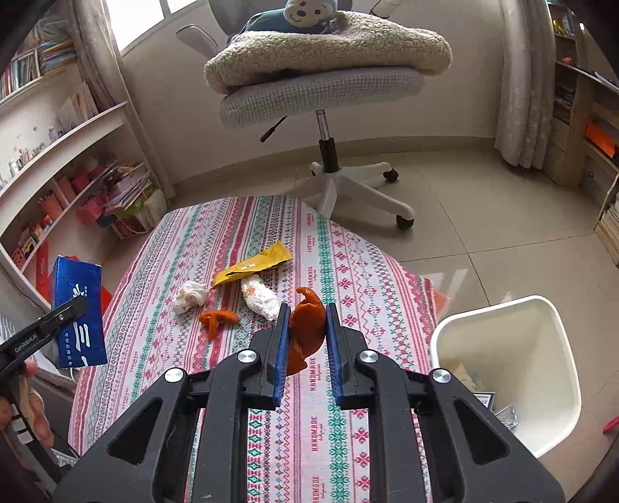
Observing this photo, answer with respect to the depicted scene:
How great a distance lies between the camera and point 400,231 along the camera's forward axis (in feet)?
2.44

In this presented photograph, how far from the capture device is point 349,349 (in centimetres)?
8.5

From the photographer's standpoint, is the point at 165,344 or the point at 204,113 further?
the point at 204,113

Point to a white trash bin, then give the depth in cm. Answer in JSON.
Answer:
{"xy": [502, 329], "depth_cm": 24.9}

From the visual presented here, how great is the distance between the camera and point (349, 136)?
1124mm

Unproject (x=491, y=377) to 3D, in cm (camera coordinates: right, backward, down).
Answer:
(32.4, -28.8, 22.0)

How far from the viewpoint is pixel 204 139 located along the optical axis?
3.678 feet

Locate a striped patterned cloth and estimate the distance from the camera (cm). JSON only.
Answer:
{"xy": [347, 271], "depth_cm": 34.6}

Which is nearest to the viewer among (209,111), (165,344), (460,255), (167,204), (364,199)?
(165,344)

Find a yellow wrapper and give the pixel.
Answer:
(253, 265)

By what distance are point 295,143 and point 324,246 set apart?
3.205 ft

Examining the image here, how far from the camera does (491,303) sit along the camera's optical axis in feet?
1.62

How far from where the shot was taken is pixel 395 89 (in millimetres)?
379

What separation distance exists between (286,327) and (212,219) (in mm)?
484

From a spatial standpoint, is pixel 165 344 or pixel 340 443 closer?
pixel 340 443

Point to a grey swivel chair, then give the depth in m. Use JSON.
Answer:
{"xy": [320, 93], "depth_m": 0.372}

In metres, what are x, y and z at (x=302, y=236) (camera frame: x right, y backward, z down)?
(-0.013, -0.417, -0.030)

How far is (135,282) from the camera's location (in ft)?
1.45

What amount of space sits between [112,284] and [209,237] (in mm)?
941

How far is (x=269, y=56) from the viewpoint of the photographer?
33.4 cm

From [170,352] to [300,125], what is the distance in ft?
3.77
